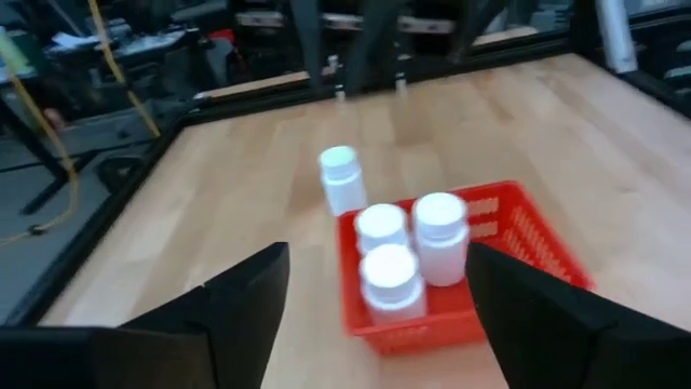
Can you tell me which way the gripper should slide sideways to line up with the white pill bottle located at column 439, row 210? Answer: right
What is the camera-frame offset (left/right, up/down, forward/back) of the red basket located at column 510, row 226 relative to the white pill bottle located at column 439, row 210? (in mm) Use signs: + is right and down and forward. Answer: (+68, +15, +37)
